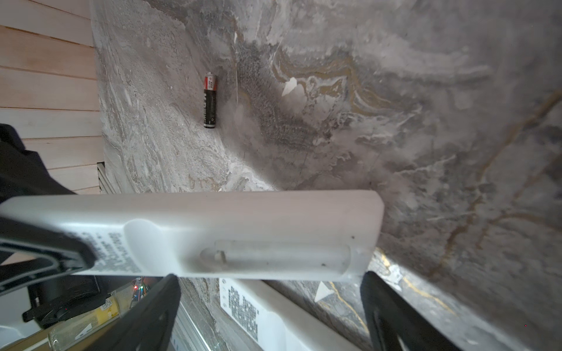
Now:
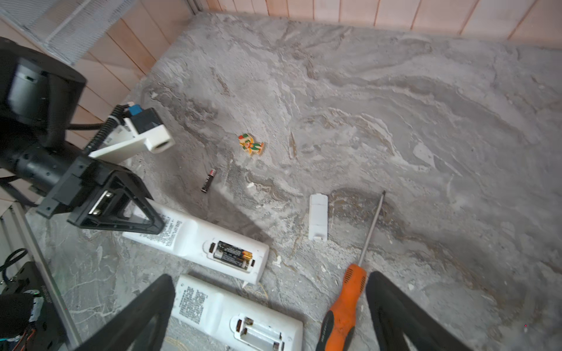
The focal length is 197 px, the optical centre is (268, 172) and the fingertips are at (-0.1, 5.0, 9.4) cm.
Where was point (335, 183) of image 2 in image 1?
out of view
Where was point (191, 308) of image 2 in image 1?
[243, 318]
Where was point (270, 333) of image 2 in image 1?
out of view
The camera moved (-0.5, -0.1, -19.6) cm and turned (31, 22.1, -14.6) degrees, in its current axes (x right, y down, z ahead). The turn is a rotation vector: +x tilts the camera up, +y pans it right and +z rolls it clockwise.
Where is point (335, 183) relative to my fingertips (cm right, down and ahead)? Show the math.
Same point in image 1: out of view, so can't triangulate
Estimated depth ≈ 28.9 cm
Right of the camera = (x - centre x) * depth / focal length = (335 - 268) * 28.9 / 197 = 9.8 cm
Down from the camera = (y - centre y) * depth / focal length = (183 - 172) * 28.9 / 197 = 1.6 cm
From the fingertips = (right, down, depth) - fingertips = (9.8, 1.6, 28.9) - (-0.1, 5.0, 9.4) = (9.9, -3.4, 19.5) cm
Would closing now pinch that exact spot? no
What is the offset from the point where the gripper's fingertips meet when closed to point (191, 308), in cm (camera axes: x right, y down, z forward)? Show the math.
Same point in image 1: (243, 318)
Lens distortion: small
Without the rotation = (243, 318) rotated by (-31, -22.1, 14.6) degrees = (-89, 748)
Parallax in y = 748 - 308 = 440 px
Pixels from centre = 748 - 172 = 576 px
Depth = (focal length * move down - pixels from centre * move ahead) / parallax = (197 * (-0.1) - 576 * (-19.6)) / 440 = (-19.7 - (-11289.6)) / 440 = 11269.9 / 440 = 25.6 cm
Right of the camera ≈ -9.9 cm
Down from the camera ≈ 16.6 cm
From the fingertips = (right, down, depth) - fingertips = (-9.9, 16.6, 25.6) - (-0.1, 5.0, 9.4) = (-9.8, 11.6, 16.2) cm
Would closing now pinch that exact spot? no
